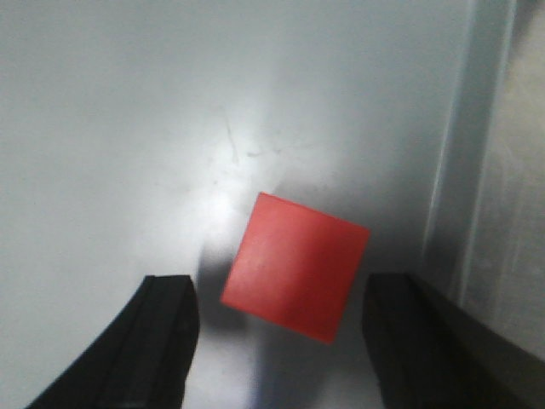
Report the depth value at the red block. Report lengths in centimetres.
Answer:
~12.4 centimetres
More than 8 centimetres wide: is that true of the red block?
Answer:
no
